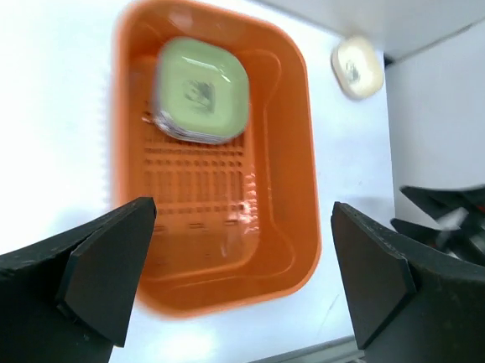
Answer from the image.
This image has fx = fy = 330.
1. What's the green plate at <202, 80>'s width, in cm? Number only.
14.6
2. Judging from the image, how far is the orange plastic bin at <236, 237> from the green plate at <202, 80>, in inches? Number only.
10.7
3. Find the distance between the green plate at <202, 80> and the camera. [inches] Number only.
21.1
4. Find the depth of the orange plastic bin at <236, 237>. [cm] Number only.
57.4
